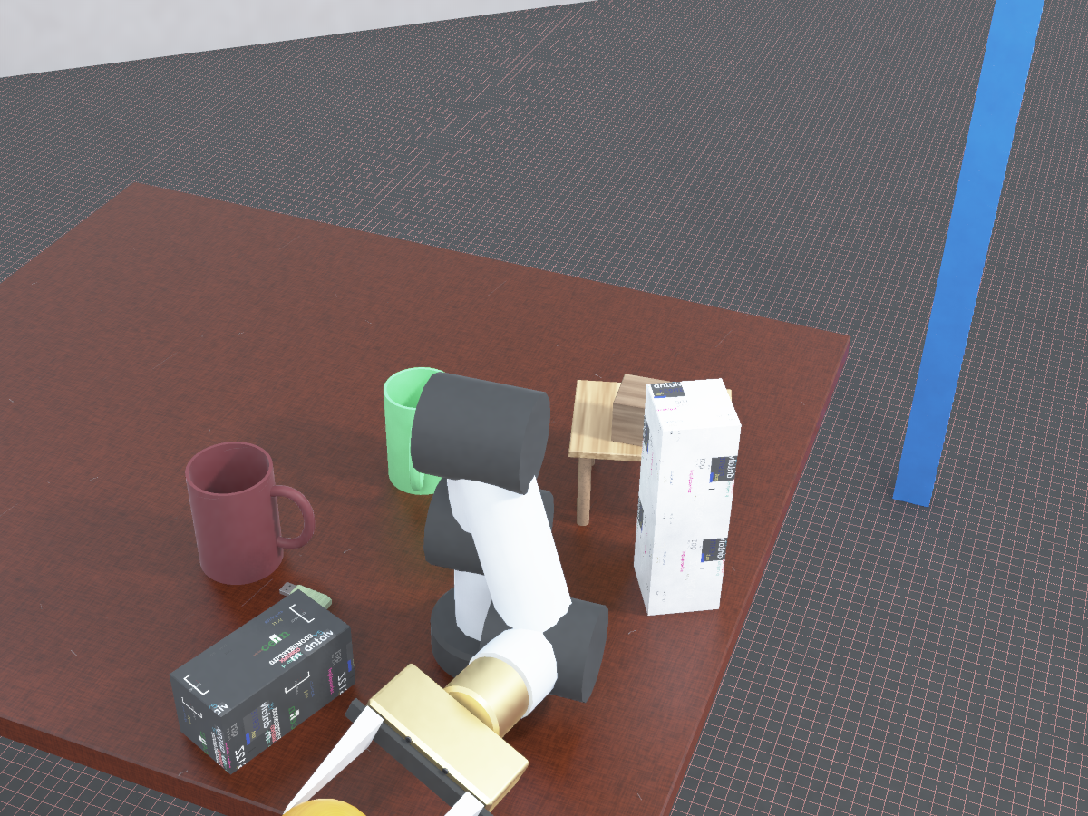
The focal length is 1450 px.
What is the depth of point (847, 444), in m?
2.707
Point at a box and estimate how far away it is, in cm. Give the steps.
Pixel: (684, 494)
Edge pixels: (639, 494), (731, 500)
Size in pixels = sqrt((731 - 639)**2 + (500 - 494)**2) = 92 px
Actual size ~ 8.1 cm
Distance = focal length * actual size / size in pixels = 1450 * 8.1 / 92 = 127.7 cm
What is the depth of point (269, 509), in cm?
128.8
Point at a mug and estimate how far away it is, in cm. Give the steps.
Pixel: (240, 518)
Edge pixels: (240, 441), (263, 578)
Size in pixels = sqrt((263 - 240)**2 + (578 - 441)**2) = 139 px
Actual size ~ 12.5 cm
Distance = focal length * actual size / size in pixels = 1450 * 12.5 / 139 = 130.4 cm
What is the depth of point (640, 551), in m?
1.299
